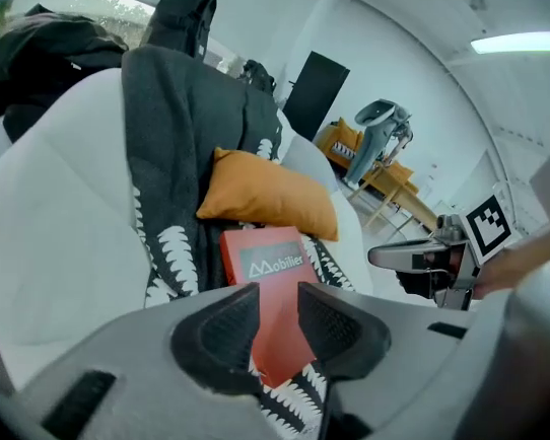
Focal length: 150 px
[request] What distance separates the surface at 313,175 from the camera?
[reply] Looks like 52.5 cm.
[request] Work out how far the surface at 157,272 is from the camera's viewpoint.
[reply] The depth is 18.2 cm.
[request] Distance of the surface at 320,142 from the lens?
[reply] 207.1 cm from the camera.
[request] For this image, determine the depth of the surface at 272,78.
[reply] Roughly 108.8 cm from the viewpoint.
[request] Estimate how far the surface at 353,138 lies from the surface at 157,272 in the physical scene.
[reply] Straight line: 248.8 cm.
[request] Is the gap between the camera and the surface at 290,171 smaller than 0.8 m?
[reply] Yep
